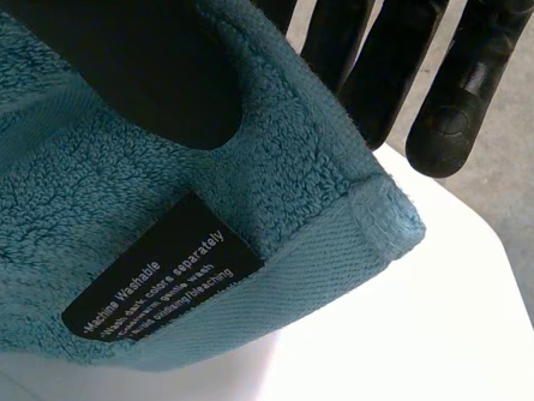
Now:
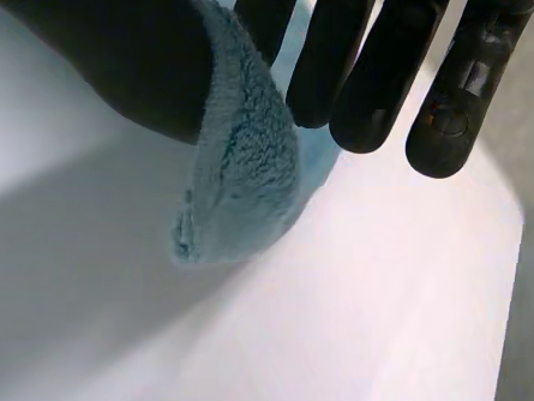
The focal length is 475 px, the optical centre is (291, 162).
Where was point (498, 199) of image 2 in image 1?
[471, 228]
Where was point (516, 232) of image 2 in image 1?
[501, 255]
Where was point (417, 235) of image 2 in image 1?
[423, 300]
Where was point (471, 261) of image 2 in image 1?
[481, 305]
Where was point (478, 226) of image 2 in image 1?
[468, 263]
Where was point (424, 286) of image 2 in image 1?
[456, 357]
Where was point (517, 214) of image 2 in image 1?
[492, 236]
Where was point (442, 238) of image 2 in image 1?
[446, 292]
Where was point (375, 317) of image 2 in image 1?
out of view
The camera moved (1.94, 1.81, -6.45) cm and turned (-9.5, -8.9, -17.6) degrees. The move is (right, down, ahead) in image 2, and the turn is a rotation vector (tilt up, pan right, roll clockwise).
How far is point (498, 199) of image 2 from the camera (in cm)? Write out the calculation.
Match in image 1: (471, 228)
Lens distortion: small
With the camera's turn undone = (471, 228) rotated by (9.5, 8.9, 17.6) degrees = (537, 217)
Shift in x = 537 - 498 = 39 px
Pixels from centre = 537 - 291 = 246 px
Depth = (focal length * move right - pixels from centre * move ahead) / shift = (475 * 1.94 - 246 * (-6.45)) / 39 = (921.5 - (-1586.7)) / 39 = 2508.2 / 39 = 64.3 cm
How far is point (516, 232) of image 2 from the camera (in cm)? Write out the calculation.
Match in image 1: (501, 255)
Lens distortion: small
With the camera's turn undone = (501, 255) rotated by (9.5, 8.9, 17.6) degrees = (558, 253)
Shift in x = 558 - 516 = 42 px
Pixels from centre = 558 - 291 = 267 px
Depth = (focal length * move right - pixels from centre * move ahead) / shift = (475 * 1.94 - 267 * (-6.45)) / 42 = (921.5 - (-1722.15)) / 42 = 2643.65 / 42 = 62.9 cm
